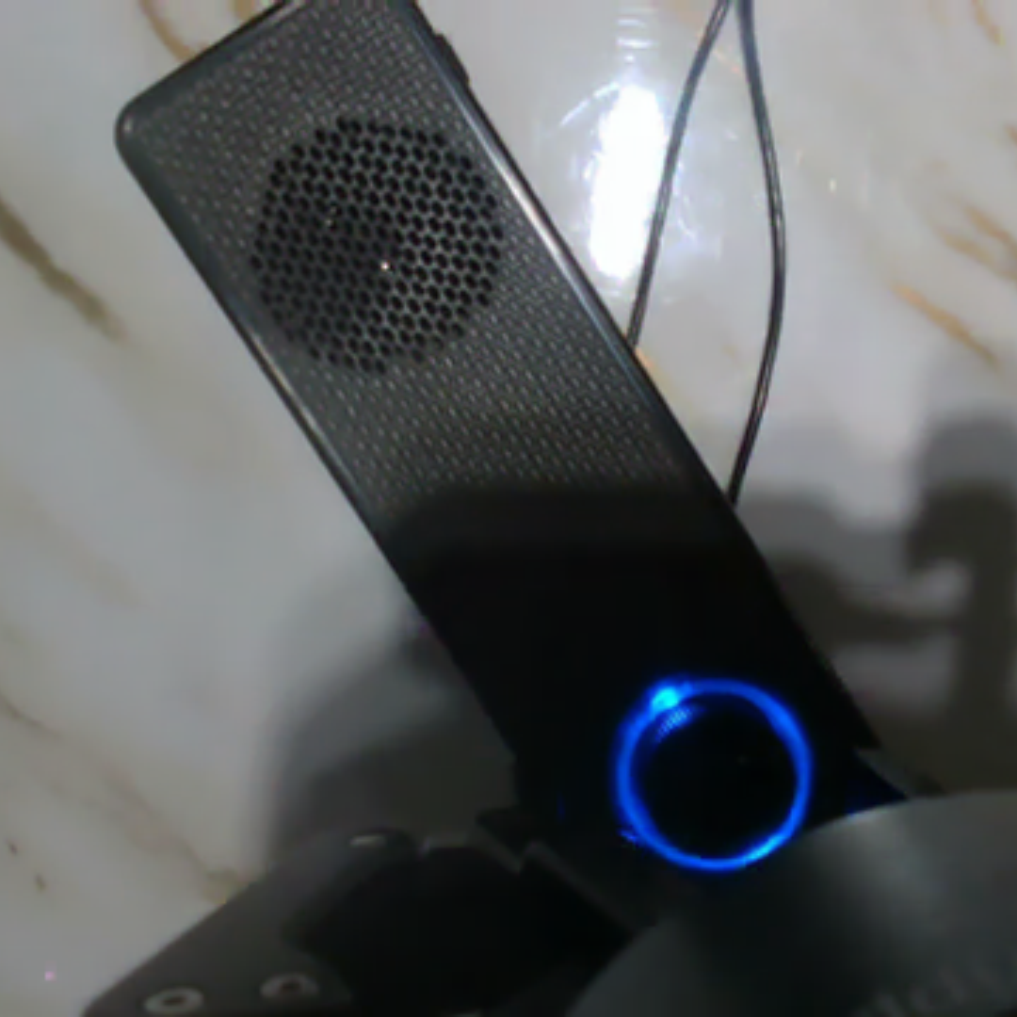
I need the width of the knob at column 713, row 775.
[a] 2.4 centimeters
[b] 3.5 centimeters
b
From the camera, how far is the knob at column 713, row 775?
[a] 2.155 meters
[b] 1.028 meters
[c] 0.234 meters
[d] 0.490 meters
c
